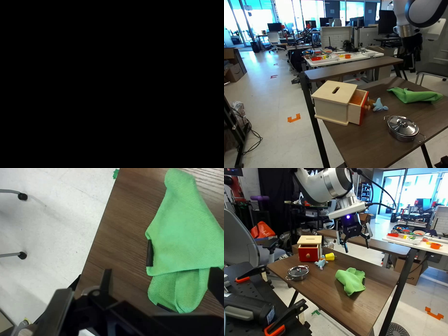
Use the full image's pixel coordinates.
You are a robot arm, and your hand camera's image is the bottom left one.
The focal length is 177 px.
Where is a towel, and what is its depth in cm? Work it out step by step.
Location: (189, 233)
Edge pixels: (169, 309), (206, 204)
Apparent span = √((206 - 169)² + (309 - 204)²) = 111 px
Actual span ≈ 18.6 cm
Distance = focal length × actual span / apparent span = 177 × 18.6 / 111 = 29.7 cm
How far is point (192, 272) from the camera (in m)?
0.29
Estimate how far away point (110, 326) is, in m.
0.10
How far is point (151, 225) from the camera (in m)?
0.31
